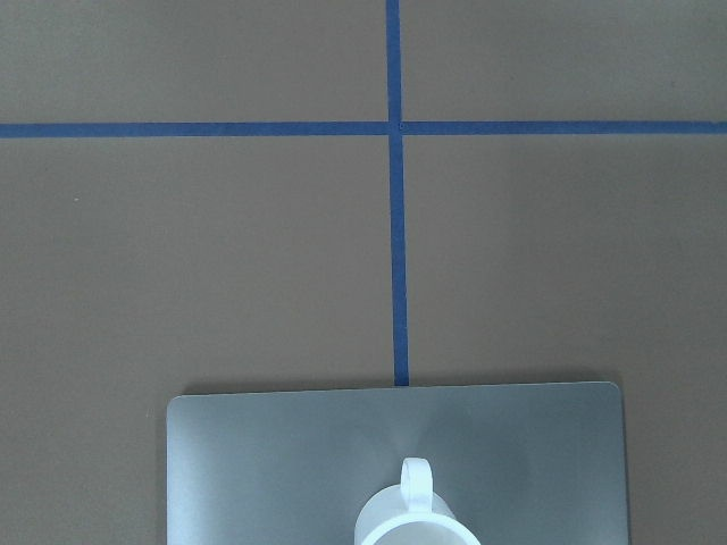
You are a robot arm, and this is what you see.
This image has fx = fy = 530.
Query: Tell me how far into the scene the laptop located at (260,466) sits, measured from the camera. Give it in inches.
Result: ~13.5 inches.
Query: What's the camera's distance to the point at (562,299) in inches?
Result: ~14.6 inches.
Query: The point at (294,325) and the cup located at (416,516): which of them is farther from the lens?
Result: The point at (294,325).
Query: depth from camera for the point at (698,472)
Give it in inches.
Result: ~14.4 inches.
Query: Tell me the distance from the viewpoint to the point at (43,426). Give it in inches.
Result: ~13.9 inches.
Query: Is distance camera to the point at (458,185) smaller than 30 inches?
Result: Yep.
